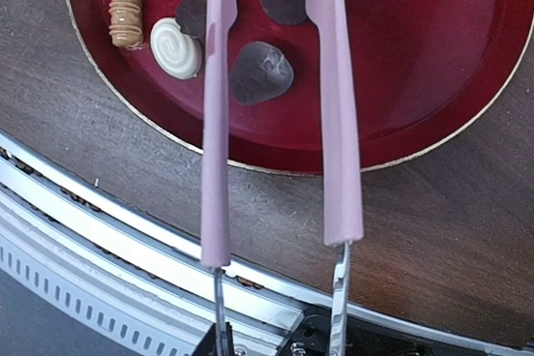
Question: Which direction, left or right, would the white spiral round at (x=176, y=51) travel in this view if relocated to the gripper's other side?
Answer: right

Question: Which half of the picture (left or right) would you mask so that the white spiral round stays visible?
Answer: right

